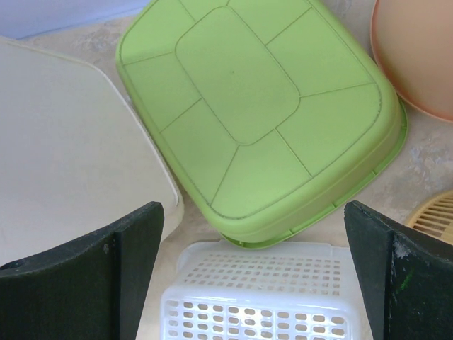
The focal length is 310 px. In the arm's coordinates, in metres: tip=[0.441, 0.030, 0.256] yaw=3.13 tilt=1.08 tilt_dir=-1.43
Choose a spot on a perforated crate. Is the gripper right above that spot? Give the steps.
Perforated crate: at (278, 292)
Going straight down, the gripper lands at: (302, 215)
Offset right in the picture ≈ -0.021 m
Offset up in the picture ≈ -0.072 m
Picture right, in the arm's axes = (cos(yaw), sin(yaw)) = (cos(3.13), sin(3.13)) = (-1.000, 0.012)
Picture up, in the arm's axes = (-sin(yaw), cos(yaw)) = (-0.012, -1.000)
Move = offset right × picture right + offset up × picture up = -0.021 × (-1.000, 0.012) + (-0.072) × (-0.012, -1.000) = (0.022, 0.072) m
Goal = tip + move = (0.441, 0.030) + (0.022, 0.072) = (0.463, 0.102) m
Length of the move = √(0.022² + 0.072²) = 0.075 m
Lined up (within 0.02 m)? 0.075 ≥ 0.02, so no
